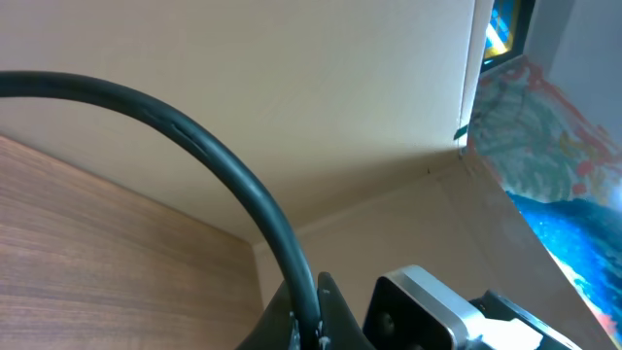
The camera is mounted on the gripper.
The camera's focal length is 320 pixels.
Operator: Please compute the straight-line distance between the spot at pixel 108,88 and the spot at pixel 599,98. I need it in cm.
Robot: Roughly 293.8 cm
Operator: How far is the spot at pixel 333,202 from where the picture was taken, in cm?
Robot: Roughly 97.4 cm
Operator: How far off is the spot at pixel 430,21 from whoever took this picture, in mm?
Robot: Roughly 521 mm
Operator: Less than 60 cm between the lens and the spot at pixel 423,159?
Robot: No
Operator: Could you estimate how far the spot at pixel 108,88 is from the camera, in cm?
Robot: Roughly 7.1 cm
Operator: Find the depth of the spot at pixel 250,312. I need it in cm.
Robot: Roughly 89.2 cm
